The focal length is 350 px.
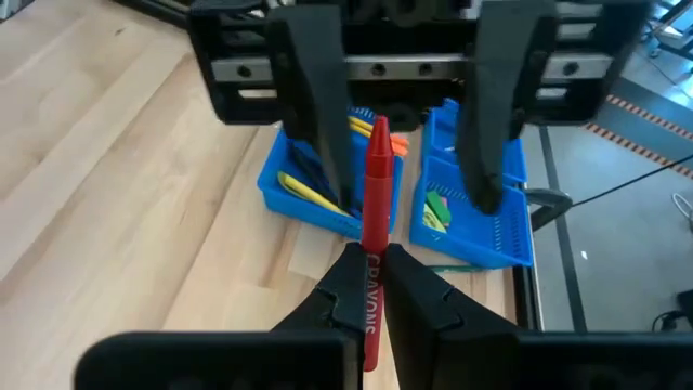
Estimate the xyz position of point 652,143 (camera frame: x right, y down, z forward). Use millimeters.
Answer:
(2296, -398, 2579)

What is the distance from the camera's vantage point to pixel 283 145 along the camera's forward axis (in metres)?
0.423

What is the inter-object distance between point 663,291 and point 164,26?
2420mm

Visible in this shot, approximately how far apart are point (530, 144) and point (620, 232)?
2.250 ft

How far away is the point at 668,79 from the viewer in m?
3.299

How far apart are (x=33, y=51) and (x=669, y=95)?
4311 mm

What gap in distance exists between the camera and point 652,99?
2980 millimetres

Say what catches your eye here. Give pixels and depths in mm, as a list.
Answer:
- red crayon (375, 185): 89 mm
- bins (509, 234): 470 mm

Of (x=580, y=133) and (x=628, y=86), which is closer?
(x=580, y=133)

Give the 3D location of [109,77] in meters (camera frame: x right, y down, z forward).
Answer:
(-0.293, -0.151, 0.438)

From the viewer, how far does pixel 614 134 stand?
2483 millimetres

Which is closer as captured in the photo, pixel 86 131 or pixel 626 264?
pixel 86 131

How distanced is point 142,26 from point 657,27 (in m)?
4.737

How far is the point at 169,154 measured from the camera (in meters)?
0.409

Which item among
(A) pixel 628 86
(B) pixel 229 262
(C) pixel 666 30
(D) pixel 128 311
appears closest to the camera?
(D) pixel 128 311

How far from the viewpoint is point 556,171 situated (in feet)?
6.719

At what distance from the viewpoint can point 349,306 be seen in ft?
0.222

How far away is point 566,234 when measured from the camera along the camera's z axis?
179.8cm
